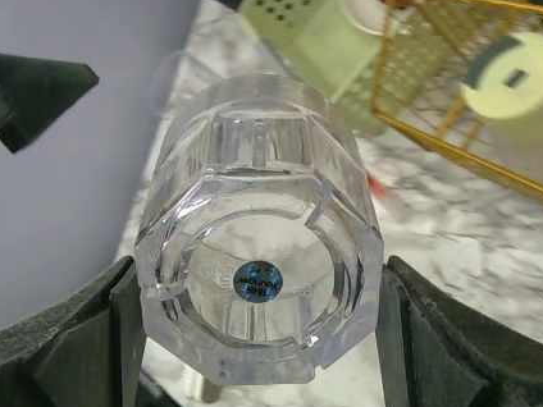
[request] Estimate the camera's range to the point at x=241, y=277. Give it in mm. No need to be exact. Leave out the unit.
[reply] 130
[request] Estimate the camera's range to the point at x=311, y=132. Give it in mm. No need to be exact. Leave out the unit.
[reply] 137
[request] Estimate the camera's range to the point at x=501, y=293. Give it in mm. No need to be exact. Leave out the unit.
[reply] 357
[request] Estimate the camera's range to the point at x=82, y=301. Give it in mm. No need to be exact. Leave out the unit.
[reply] 108
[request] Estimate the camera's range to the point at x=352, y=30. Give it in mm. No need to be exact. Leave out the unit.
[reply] 530
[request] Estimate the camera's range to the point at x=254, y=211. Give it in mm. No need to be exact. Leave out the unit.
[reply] 119
